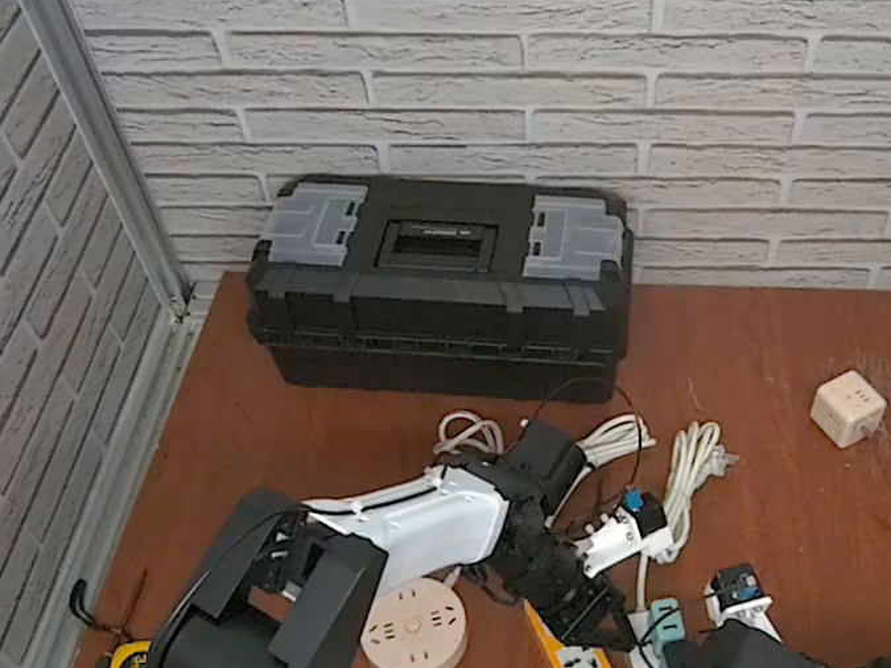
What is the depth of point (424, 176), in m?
1.139
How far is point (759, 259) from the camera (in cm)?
124.0
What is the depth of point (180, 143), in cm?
110.4
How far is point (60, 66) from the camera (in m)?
0.984
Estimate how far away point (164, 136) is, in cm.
109.0
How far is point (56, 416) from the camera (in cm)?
100.6
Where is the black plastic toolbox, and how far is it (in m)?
(429, 289), 0.998 m
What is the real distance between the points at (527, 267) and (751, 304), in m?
0.354
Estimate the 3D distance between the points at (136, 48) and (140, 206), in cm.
19.9
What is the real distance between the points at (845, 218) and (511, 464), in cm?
61.1
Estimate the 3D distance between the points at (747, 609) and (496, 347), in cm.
42.2
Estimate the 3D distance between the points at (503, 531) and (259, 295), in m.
0.464
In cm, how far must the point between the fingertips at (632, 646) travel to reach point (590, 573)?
10.5
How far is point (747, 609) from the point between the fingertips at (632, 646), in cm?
19.4
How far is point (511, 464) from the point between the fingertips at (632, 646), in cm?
22.4
